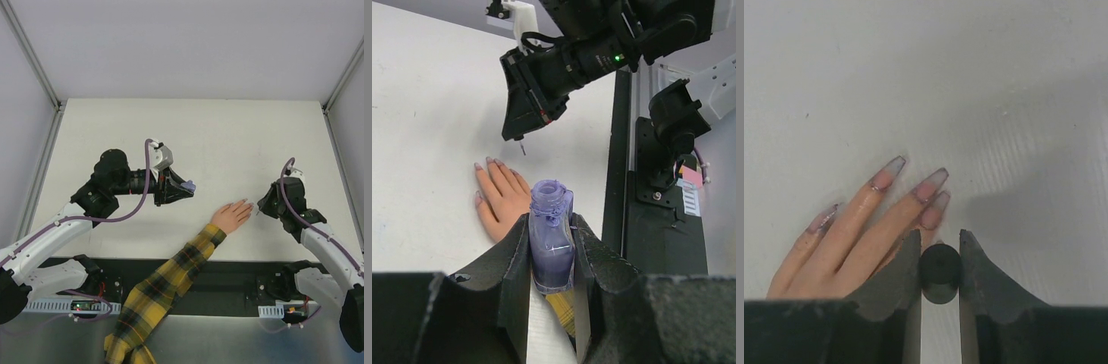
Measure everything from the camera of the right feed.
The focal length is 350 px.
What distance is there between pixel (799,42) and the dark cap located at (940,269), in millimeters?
186 mm
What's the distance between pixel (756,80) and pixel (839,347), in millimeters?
250 mm
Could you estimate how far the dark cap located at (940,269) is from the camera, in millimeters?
116 mm
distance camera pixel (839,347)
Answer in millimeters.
39 mm
